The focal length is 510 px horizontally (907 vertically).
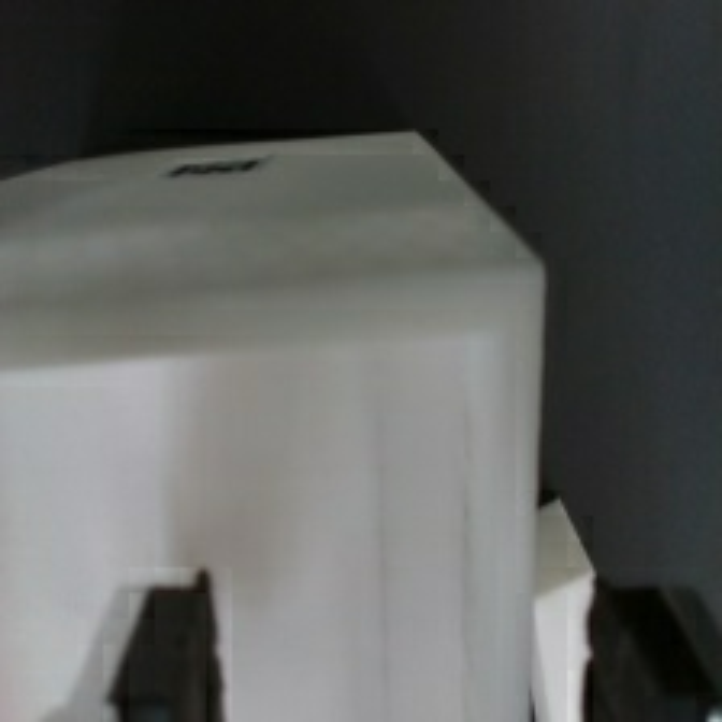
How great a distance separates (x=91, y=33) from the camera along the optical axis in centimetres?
16.2

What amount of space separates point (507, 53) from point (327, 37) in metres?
0.059

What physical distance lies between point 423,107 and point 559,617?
0.104 meters

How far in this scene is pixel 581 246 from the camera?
17.7 cm

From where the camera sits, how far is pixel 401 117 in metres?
0.169

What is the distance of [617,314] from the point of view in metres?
0.182

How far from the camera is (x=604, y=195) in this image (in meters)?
0.175

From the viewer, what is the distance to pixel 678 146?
0.173 meters

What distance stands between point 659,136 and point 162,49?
16.4 cm

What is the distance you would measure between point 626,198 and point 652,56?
26 millimetres

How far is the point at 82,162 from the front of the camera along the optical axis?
0.511 ft

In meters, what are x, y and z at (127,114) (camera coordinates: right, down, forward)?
(-0.078, -0.044, 0.167)

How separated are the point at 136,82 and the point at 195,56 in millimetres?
20

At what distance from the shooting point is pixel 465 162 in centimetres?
17.2

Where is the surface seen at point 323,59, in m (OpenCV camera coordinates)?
(-0.014, -0.054, 0.165)

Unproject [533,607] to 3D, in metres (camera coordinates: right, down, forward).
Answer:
(0.055, 0.047, 0.168)

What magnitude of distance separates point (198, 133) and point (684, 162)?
0.537 feet

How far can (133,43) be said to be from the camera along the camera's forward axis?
163mm
